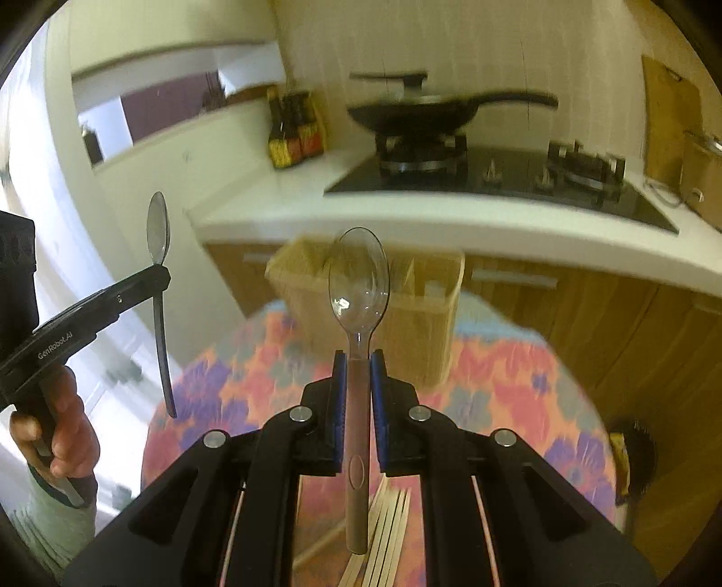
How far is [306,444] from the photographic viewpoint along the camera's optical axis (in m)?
0.069

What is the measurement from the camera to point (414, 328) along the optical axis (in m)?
0.232

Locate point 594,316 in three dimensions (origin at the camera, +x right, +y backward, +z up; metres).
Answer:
(0.429, -0.370, -0.041)

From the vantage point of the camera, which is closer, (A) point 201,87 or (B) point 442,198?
(B) point 442,198

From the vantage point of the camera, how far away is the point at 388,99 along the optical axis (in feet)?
1.472

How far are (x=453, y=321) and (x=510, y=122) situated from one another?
0.808 metres

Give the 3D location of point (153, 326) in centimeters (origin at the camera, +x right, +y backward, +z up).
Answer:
(-47.7, -51.0, -7.6)

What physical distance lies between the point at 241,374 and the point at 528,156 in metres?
0.809

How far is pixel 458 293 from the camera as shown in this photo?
0.698 ft

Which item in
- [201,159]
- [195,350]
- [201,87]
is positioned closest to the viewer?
[201,159]

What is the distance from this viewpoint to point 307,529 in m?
0.200

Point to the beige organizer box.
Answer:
(406, 294)

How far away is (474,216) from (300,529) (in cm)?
44.2

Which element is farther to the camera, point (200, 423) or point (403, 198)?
point (403, 198)

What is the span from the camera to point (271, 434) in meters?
0.068

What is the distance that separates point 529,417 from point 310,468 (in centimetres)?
28.5

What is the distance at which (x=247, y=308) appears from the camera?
78.5cm

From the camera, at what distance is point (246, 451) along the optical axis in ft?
0.215
